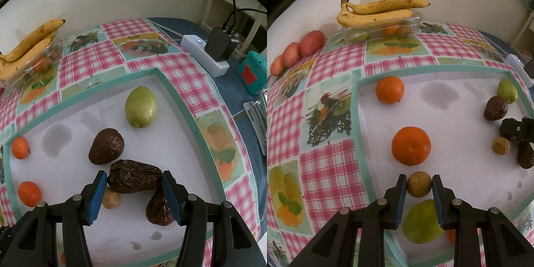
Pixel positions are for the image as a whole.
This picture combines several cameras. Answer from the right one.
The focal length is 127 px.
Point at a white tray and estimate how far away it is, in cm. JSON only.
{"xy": [467, 115], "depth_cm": 16.5}
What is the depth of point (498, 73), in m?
0.186
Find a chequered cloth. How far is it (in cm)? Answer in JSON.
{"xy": [329, 164], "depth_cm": 12.9}
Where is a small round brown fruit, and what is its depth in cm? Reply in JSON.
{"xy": [419, 184], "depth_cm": 11.0}
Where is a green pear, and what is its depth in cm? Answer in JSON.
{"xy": [422, 221], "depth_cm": 9.5}
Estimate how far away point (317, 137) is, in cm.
13.5
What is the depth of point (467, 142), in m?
0.155
